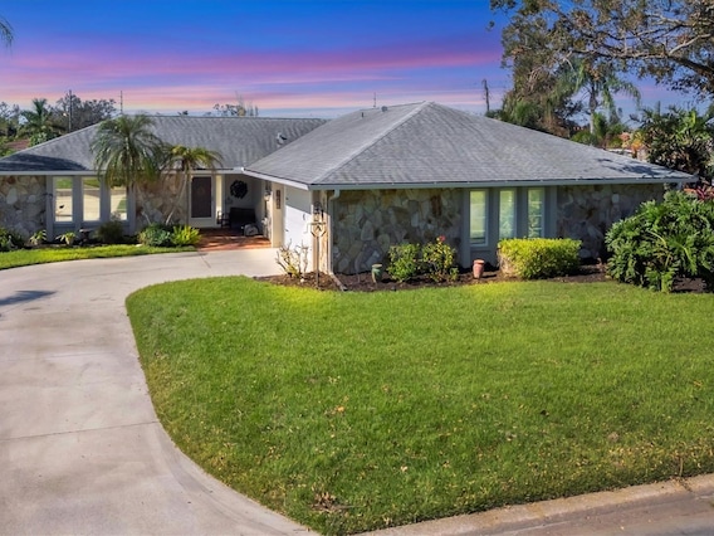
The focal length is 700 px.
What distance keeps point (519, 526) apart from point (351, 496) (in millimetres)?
1330

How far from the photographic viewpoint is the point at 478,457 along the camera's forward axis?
6.15 meters

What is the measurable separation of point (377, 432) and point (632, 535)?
2.34 m

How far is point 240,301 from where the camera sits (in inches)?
473

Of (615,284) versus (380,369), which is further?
(615,284)

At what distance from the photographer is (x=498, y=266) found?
15.9 meters

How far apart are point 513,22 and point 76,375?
12689 millimetres

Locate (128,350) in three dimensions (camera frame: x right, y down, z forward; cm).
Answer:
(-327, 118, 995)

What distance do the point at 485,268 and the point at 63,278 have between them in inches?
370

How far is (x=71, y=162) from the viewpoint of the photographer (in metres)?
20.8

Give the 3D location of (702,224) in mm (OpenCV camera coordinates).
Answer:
(6495, -816, 13134)

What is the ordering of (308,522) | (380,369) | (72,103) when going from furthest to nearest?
1. (72,103)
2. (380,369)
3. (308,522)

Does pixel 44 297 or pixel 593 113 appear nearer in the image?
pixel 44 297

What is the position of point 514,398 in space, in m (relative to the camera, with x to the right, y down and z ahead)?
(1.65, 1.37, 7.31)

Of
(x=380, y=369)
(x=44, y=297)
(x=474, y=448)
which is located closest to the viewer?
(x=474, y=448)

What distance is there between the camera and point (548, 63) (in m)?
15.5

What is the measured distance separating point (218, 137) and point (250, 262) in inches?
359

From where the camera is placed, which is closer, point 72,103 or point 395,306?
point 395,306

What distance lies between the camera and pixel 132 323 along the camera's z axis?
448 inches

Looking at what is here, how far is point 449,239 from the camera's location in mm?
15641

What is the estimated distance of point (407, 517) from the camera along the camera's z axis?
17.7 ft

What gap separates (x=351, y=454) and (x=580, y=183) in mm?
11678

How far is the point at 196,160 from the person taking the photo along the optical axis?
70.1ft
